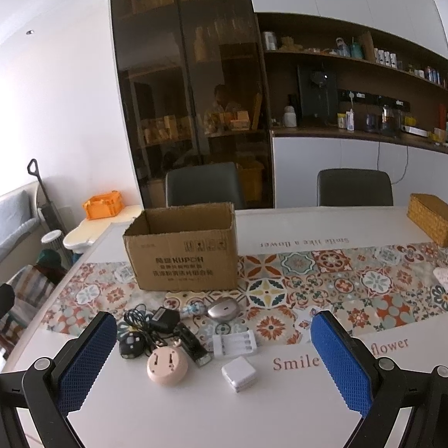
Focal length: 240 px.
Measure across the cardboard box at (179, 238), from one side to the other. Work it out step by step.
Actual span ≈ 21.0 cm
Edges: (177, 206), (183, 290)
Span in pixels = sqrt((183 - 177)^2 + (290 - 206)^2) = 84 px
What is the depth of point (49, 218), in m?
1.729
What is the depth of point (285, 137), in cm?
112.3
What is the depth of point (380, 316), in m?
0.384
